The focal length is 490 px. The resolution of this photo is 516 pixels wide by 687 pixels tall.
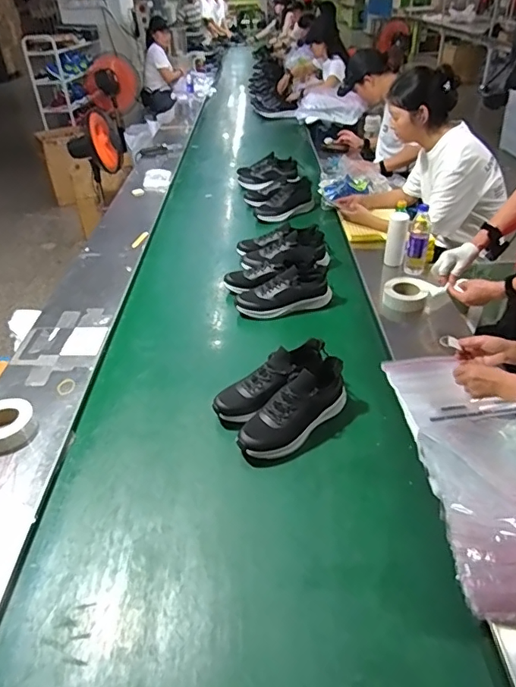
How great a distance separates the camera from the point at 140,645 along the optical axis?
0.779 m

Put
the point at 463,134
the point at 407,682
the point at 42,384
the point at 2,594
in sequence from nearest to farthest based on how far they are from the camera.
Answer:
the point at 407,682
the point at 2,594
the point at 42,384
the point at 463,134

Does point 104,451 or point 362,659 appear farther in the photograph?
point 104,451

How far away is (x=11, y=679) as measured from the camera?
2.456ft

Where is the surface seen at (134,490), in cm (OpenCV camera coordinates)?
(-25.2, 30.1, 100.4)

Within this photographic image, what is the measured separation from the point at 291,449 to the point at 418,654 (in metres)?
0.436

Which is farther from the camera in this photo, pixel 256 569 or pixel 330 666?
pixel 256 569

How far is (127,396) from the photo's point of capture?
1.251 m

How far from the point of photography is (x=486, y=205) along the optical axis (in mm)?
1760

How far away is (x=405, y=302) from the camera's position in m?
1.461

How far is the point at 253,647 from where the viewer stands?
0.780 metres

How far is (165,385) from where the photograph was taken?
1300 mm

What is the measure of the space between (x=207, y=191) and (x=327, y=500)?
6.282 ft

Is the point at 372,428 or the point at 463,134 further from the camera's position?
the point at 463,134

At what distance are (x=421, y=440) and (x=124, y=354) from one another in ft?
2.736

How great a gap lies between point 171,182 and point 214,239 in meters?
0.691

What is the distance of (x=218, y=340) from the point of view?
58.53 inches

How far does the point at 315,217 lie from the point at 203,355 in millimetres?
999

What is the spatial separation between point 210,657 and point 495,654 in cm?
43.2

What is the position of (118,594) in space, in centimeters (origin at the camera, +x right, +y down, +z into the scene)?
(-24.0, 43.2, 84.7)

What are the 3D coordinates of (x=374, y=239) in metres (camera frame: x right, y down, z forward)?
(0.431, -0.386, 1.817)

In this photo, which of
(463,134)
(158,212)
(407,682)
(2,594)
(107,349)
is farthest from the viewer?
(158,212)

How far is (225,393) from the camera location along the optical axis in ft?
3.811
